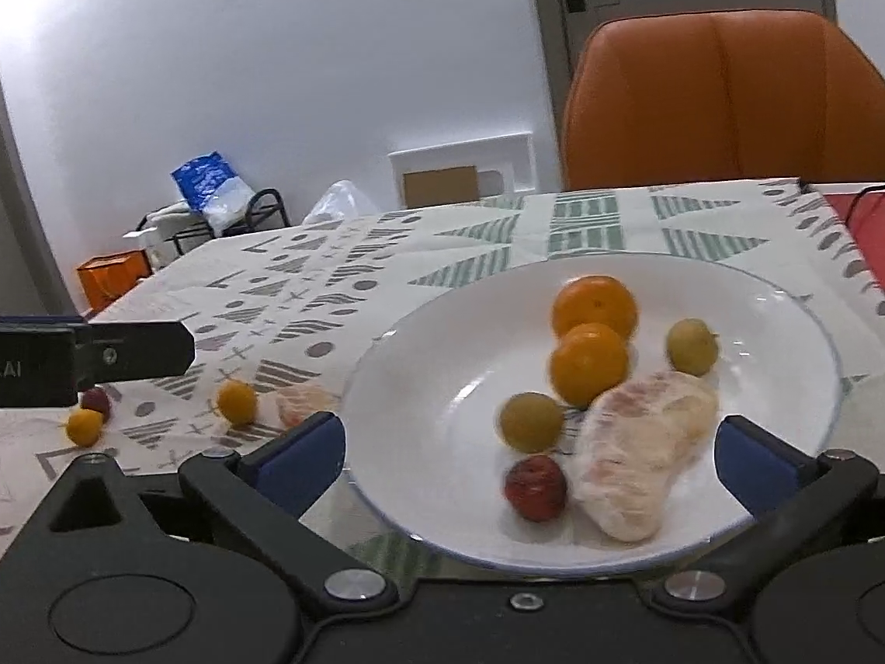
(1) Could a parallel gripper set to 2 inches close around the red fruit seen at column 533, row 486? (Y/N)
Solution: Y
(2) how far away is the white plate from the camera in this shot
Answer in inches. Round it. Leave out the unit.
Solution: 9
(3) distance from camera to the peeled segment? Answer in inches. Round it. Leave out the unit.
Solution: 8
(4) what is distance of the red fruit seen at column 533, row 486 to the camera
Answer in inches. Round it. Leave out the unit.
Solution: 8
